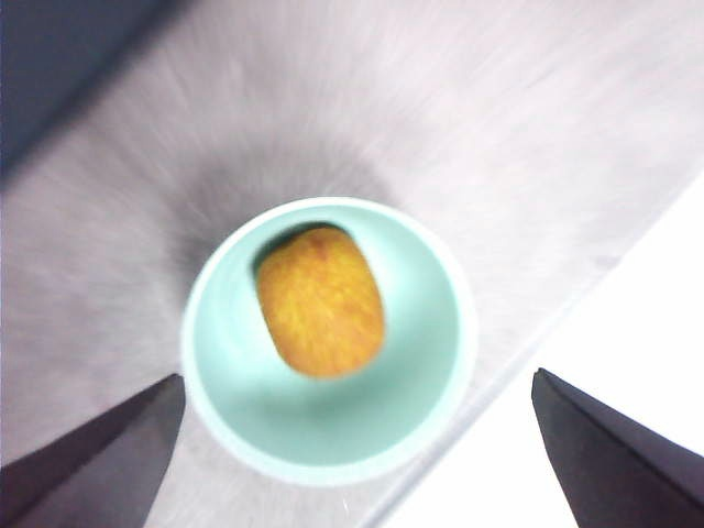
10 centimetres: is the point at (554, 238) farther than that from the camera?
yes
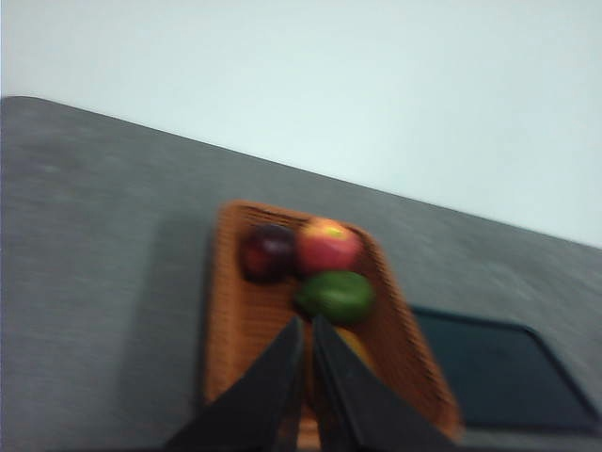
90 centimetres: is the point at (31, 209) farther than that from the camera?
no
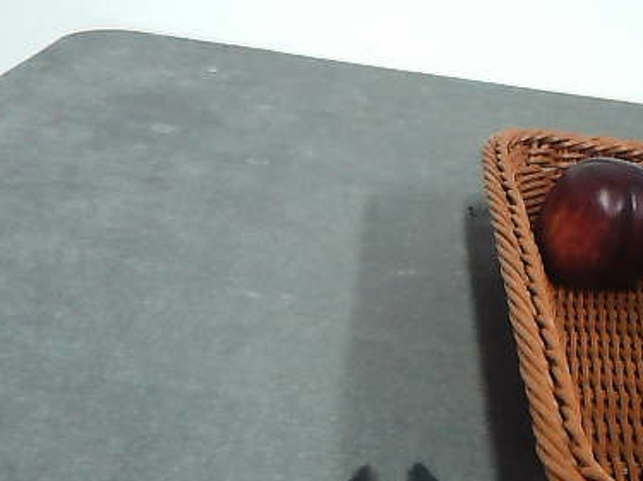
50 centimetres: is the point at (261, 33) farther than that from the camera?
yes
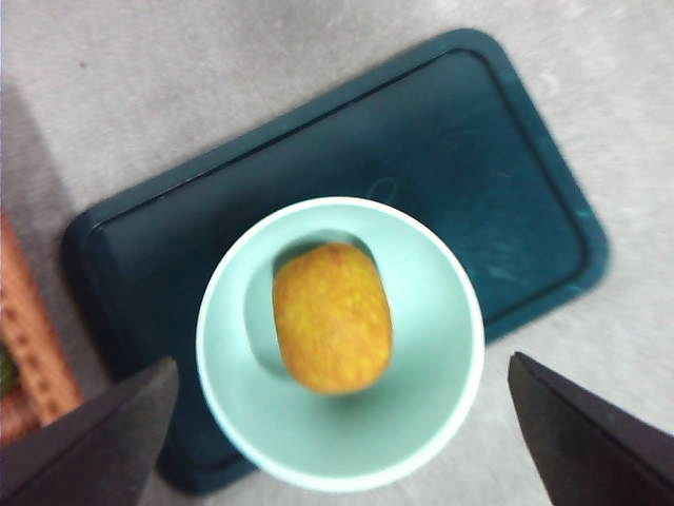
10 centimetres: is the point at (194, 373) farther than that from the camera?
yes
